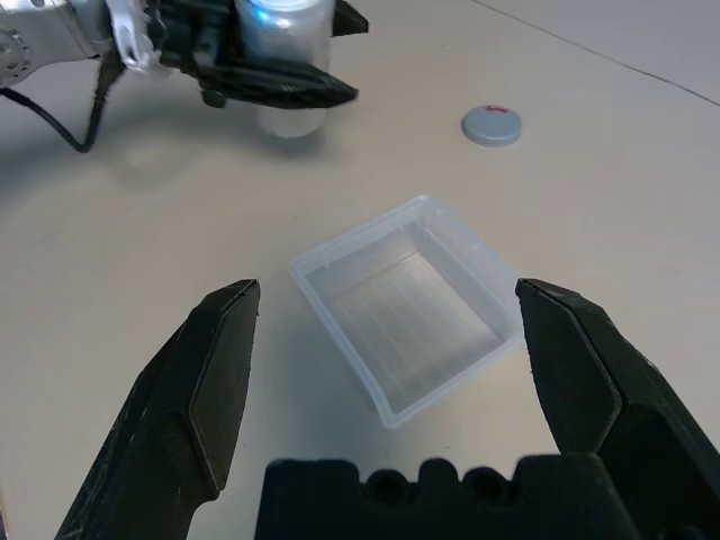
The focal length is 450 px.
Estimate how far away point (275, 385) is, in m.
0.25
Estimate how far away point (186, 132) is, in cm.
41.9
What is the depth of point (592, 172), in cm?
34.1
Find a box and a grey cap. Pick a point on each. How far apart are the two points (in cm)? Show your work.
Box: at (411, 304), depth ≈ 28.2 cm
Grey cap: at (492, 124), depth ≈ 37.8 cm
Difference across the image ≈ 16.8 cm
Depth difference = 37.8 − 28.2 = 9.6 cm
Distance = √(difference across the image² + depth difference²) = √(16.8² + 9.6²) = 19.3 cm
